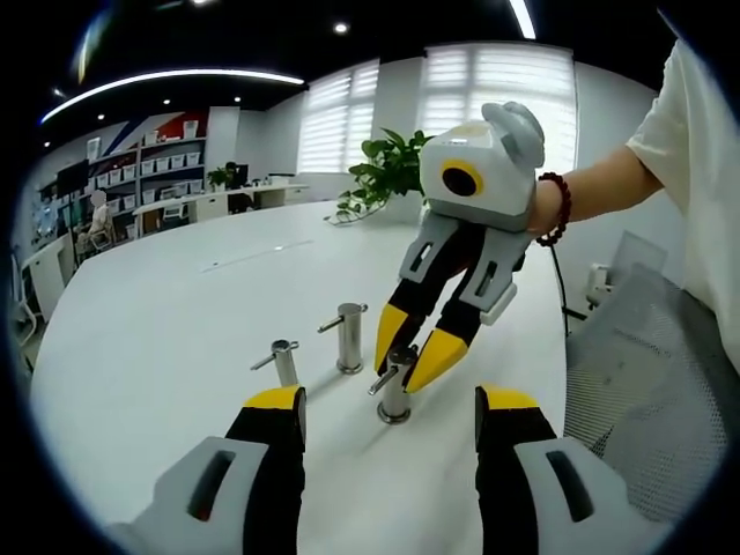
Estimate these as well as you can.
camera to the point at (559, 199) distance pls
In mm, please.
162
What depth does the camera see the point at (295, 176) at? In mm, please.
3774
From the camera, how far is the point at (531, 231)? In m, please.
0.154
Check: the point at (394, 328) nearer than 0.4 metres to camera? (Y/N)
Y
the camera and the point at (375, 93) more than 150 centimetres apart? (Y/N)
Y
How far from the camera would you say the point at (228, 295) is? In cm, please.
30.9
